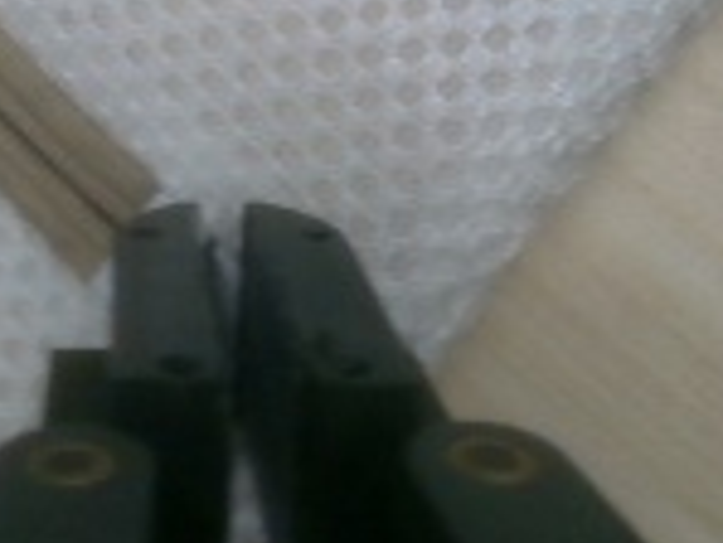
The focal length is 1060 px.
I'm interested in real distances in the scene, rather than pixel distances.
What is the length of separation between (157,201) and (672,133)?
2.05 inches

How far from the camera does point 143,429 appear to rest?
2.82 inches

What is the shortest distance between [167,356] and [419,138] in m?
0.03

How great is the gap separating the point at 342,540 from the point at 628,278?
51mm

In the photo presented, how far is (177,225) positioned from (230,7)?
0.066 ft

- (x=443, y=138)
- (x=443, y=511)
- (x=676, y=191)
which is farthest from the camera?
(x=676, y=191)

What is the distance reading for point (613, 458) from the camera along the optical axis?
115 mm

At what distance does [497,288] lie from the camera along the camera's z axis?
0.11 m

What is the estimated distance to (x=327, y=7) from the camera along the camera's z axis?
0.09 metres

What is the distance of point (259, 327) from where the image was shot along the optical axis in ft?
0.28

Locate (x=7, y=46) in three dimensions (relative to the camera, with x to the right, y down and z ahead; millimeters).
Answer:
(-33, -21, 95)

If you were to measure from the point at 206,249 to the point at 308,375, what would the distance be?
23mm

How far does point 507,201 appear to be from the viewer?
0.10 metres

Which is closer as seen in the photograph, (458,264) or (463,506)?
(463,506)

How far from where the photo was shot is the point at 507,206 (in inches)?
4.10

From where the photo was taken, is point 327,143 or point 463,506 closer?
point 463,506

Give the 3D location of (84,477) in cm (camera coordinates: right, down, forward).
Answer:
(-1.7, 1.3, 6.5)

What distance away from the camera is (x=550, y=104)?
10.9 centimetres

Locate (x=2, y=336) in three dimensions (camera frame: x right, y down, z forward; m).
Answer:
(-0.033, 0.006, 0.094)

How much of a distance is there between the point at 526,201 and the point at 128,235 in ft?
0.14

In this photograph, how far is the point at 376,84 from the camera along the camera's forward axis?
0.09 m

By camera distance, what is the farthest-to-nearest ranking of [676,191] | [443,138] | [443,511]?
[676,191]
[443,138]
[443,511]
